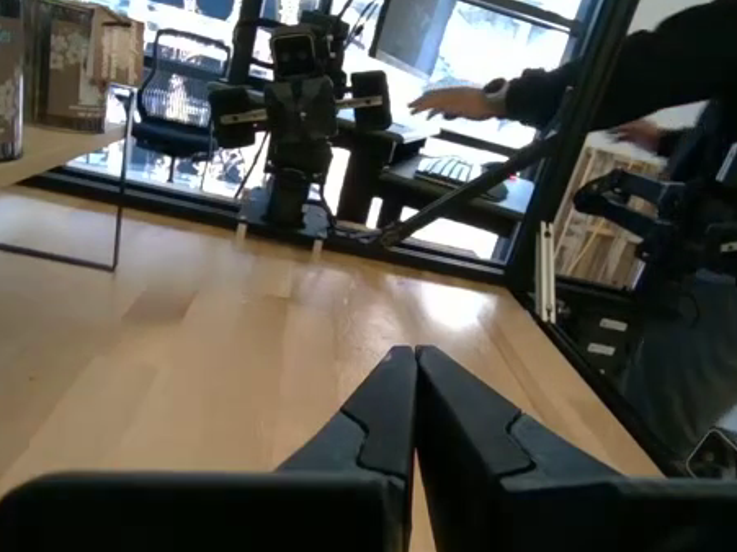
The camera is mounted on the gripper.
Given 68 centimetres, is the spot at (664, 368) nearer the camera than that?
no

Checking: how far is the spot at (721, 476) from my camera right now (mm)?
The camera is separated from the spot at (721, 476) by 403 millimetres.

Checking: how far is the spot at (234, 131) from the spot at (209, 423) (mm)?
distance from the spot at (234, 131) to the spot at (209, 423) is roughly 329 millimetres

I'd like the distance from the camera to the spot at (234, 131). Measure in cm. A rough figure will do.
Seen from the camera, the spot at (234, 131) lies at a depth of 56 centimetres.

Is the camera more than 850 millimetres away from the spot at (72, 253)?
no

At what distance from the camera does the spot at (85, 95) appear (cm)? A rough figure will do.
The spot at (85, 95) lies at roughly 39 centimetres from the camera.

